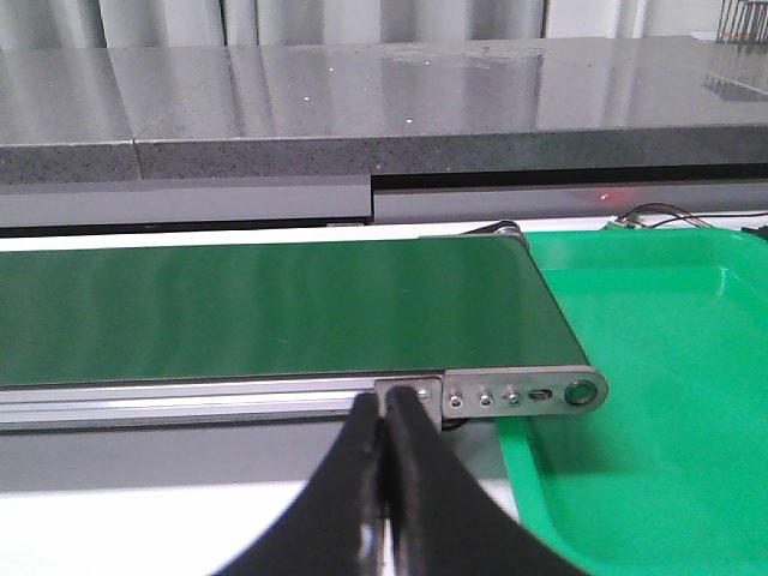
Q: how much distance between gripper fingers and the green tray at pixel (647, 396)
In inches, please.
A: 11.9in
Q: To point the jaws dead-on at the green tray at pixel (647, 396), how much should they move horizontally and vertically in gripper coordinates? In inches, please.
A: right 6.3in, down 5.1in
